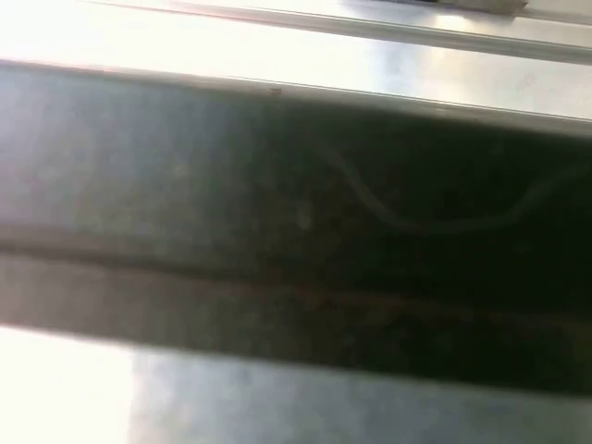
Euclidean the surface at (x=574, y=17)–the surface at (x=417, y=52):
9 centimeters
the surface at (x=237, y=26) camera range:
19 centimeters
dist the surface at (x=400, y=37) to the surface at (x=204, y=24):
11 centimeters
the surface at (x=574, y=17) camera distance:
20 centimeters
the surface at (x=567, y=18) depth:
20 centimeters
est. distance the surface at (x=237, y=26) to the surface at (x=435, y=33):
11 centimeters
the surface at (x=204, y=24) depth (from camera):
19 centimeters
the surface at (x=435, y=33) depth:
20 centimeters
